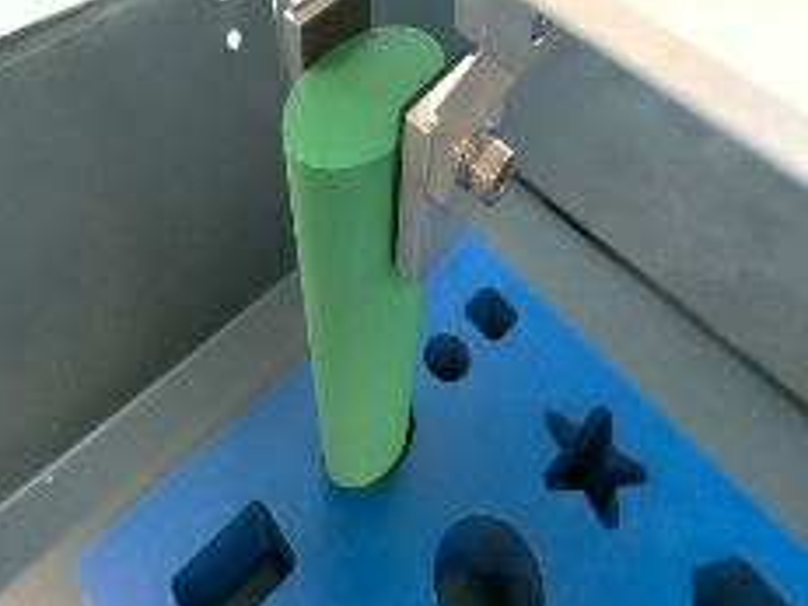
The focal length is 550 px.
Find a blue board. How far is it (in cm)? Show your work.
Position in the image: (543, 565)
Edge pixels: (148, 495), (743, 495)
Size in the image = 743 - 148 = 595 px
Actual size: about 25.3 cm
Distance from the camera = focal length * actual size / size in the image = 550 * 25.3 / 595 = 23.4 cm
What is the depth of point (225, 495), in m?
0.229
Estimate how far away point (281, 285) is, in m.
0.355
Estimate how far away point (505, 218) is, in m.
0.390
